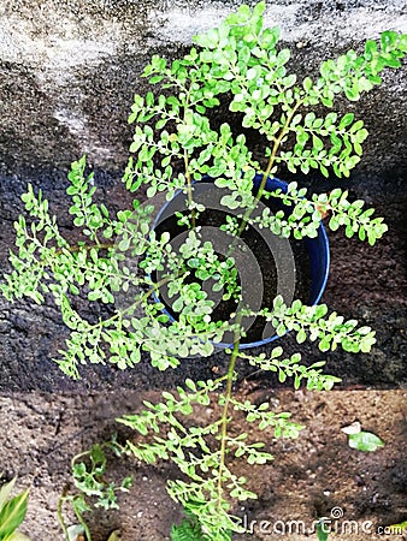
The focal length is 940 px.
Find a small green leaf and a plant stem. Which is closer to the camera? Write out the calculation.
Small green leaf: pixel (365, 441), depth ≈ 123.1 cm
Plant stem: pixel (225, 408), depth ≈ 95.7 cm
Depths: 95.7 < 123.1
Closer: plant stem
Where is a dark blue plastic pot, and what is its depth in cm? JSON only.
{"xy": [310, 244], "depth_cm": 111.4}
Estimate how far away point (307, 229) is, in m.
0.941
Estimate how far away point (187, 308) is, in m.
0.933
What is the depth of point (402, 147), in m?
1.131
